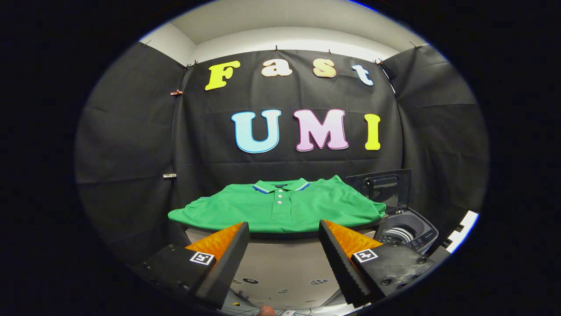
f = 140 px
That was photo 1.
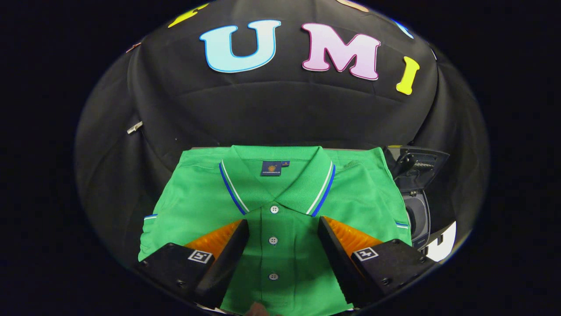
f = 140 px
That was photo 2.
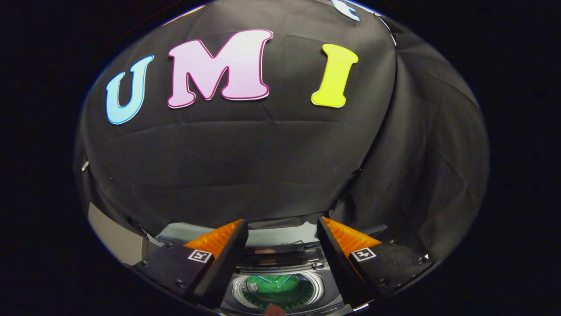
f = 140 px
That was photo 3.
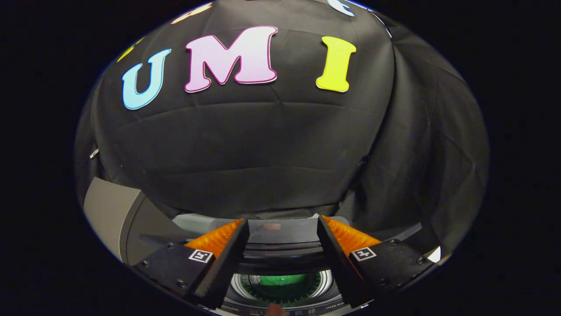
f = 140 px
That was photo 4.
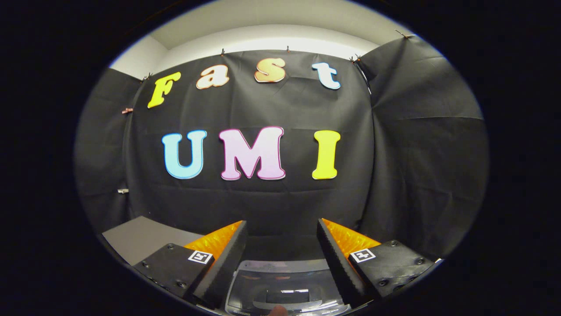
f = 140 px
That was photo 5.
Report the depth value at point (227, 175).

0.738 meters

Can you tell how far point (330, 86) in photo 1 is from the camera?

0.879 meters

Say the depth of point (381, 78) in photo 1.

0.864 meters

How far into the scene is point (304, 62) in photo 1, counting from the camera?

0.853 meters

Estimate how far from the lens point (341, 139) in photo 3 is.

0.597 meters

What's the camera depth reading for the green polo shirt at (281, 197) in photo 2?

0.167 meters

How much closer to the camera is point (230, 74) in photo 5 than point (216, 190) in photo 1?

0.232 meters

